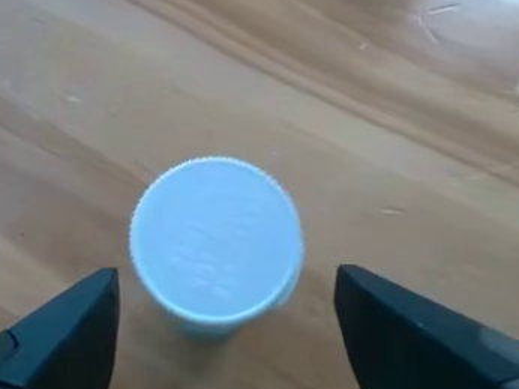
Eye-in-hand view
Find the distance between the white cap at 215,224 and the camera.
73 mm.
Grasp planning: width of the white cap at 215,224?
25 mm.
